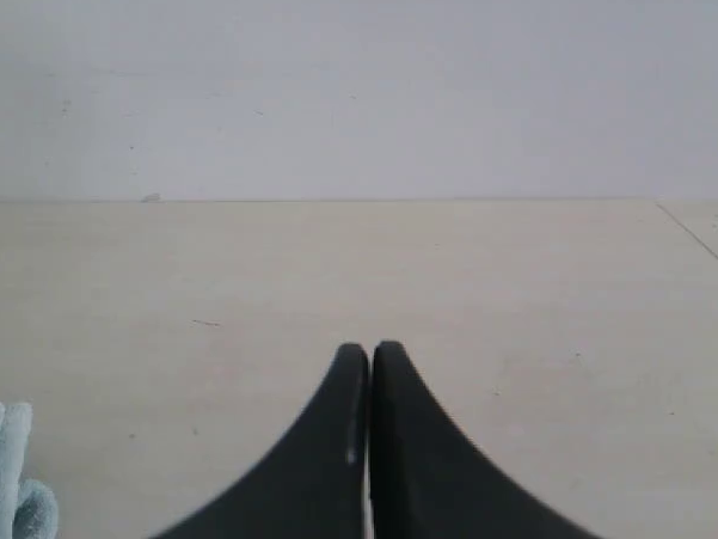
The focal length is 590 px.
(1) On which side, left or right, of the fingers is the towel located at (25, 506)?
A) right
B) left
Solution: B
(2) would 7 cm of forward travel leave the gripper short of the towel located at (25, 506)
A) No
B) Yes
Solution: B
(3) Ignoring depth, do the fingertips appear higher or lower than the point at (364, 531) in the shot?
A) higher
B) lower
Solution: A
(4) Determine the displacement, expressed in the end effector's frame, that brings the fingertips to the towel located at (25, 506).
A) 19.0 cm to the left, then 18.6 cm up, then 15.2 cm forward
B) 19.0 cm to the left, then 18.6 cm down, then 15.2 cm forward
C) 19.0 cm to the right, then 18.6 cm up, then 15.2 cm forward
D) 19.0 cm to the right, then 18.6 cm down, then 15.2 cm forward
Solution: B
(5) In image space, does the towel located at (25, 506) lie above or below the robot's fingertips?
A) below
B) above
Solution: A
